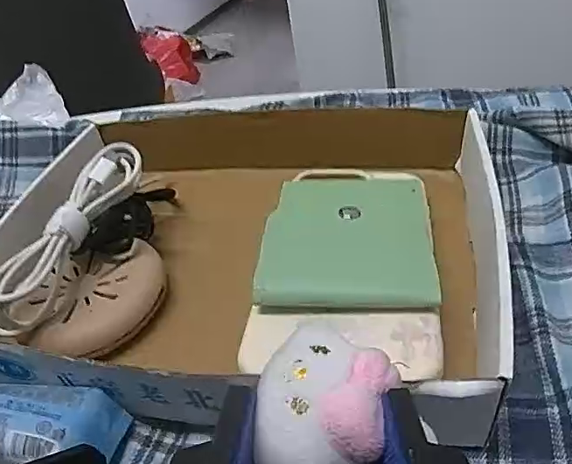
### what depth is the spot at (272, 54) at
approx. 111.3 in

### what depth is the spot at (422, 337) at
approx. 7.2 in

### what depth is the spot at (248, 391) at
approx. 4.4 in

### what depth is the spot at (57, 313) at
approx. 9.1 in

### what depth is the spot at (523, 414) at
approx. 6.9 in

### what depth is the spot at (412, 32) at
approx. 49.8 in

